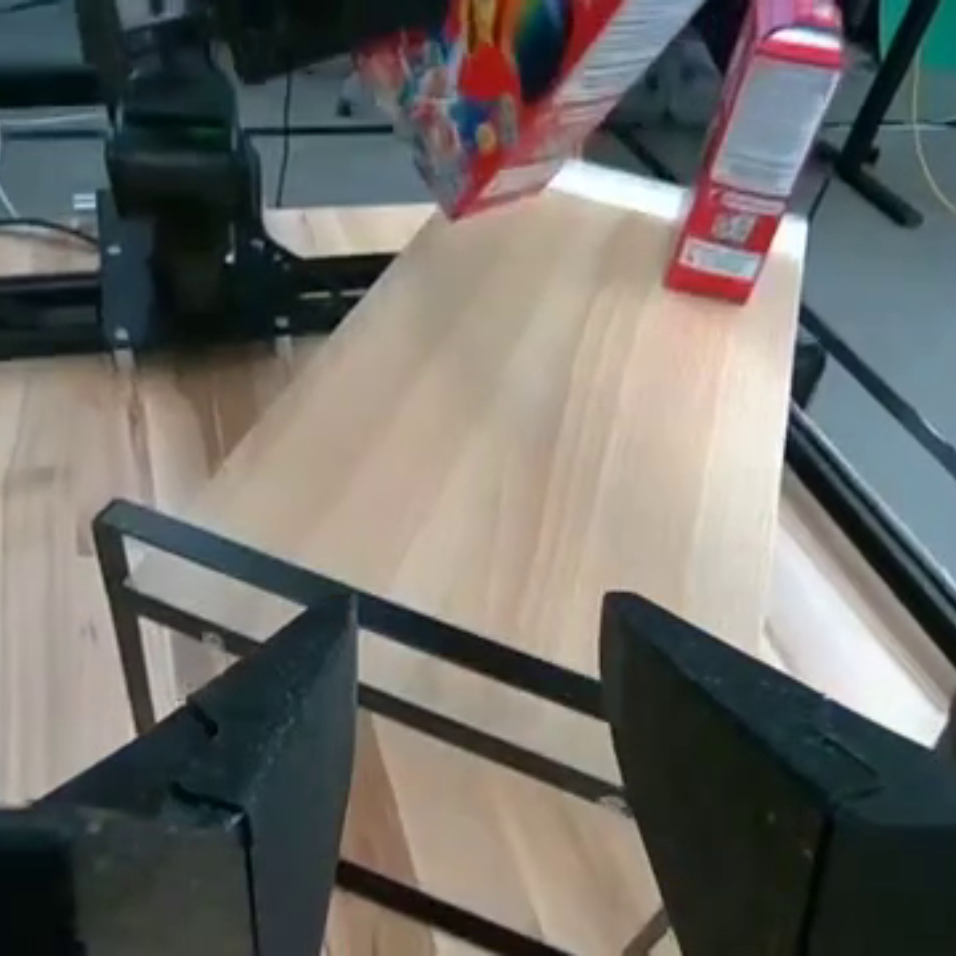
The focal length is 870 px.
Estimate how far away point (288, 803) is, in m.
0.067
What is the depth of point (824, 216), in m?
2.913
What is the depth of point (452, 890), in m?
0.358
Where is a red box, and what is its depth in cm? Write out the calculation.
Pixel: (784, 65)
Edge pixels: (710, 131), (803, 162)
Apparent size = √((803 − 710)² + (162 − 131)²) = 98 px
True size ≈ 4.3 cm
Distance = focal length × true size / apparent size = 870 × 4.3 / 98 = 38.2 cm
